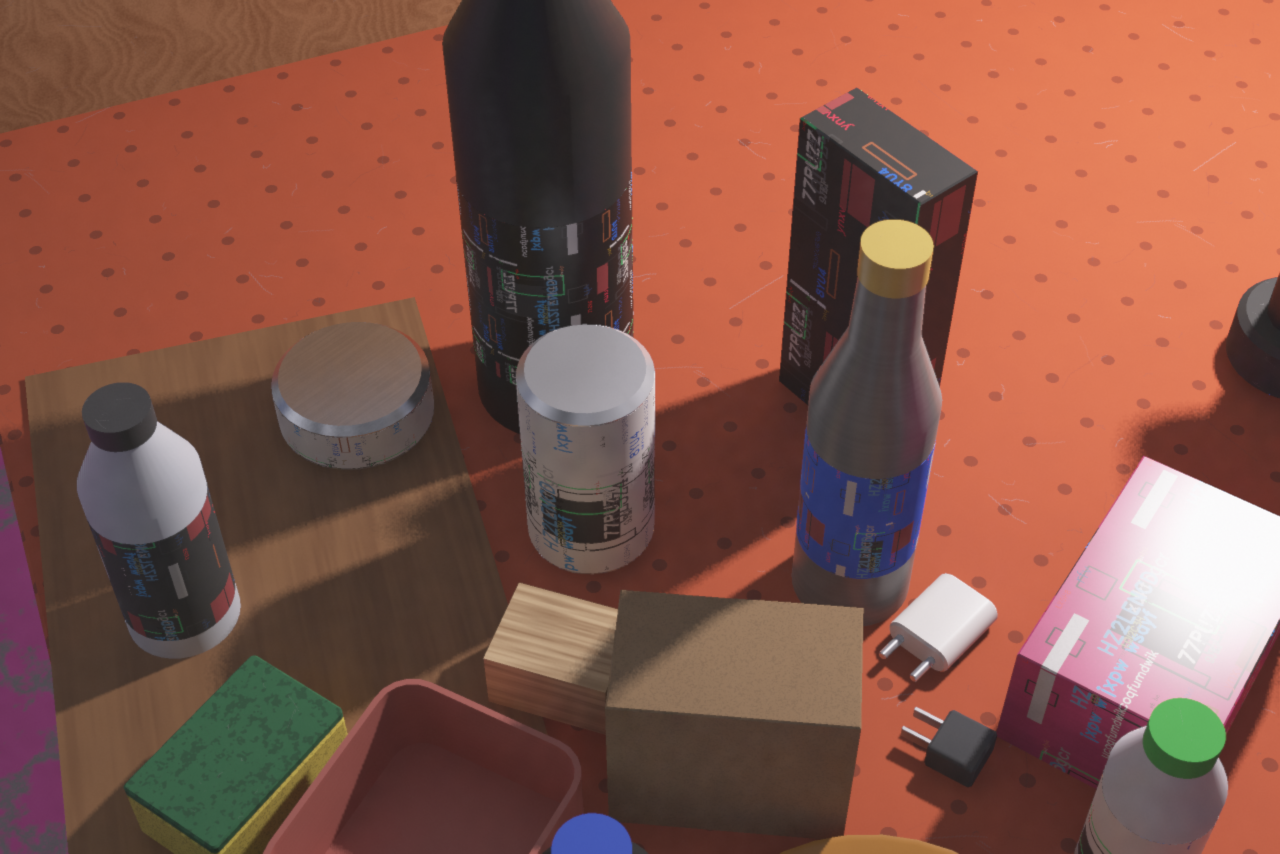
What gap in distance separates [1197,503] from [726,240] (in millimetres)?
347

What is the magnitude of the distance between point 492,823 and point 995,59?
65.5 centimetres

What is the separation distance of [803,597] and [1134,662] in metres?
0.17

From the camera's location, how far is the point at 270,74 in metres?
1.20

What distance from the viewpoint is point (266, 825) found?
2.618 feet

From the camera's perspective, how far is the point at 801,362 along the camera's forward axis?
976 mm

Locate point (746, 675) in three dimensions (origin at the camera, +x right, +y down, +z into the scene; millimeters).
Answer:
(45, 106, 761)

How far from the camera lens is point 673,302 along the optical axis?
3.443 feet

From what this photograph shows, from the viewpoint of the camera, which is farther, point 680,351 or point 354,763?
point 680,351

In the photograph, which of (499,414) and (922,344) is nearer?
(922,344)

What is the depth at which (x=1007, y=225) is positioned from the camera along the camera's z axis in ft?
3.59

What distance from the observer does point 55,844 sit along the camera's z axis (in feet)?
5.68

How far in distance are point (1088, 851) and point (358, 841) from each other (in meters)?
0.32

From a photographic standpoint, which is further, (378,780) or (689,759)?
(378,780)

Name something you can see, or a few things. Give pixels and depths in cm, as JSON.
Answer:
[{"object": "bottle", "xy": [1160, 785], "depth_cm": 72.0}]

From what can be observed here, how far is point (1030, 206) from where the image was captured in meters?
1.10

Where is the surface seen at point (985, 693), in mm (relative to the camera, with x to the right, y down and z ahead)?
(168, 129, 868)

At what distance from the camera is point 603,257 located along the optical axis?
0.89 meters
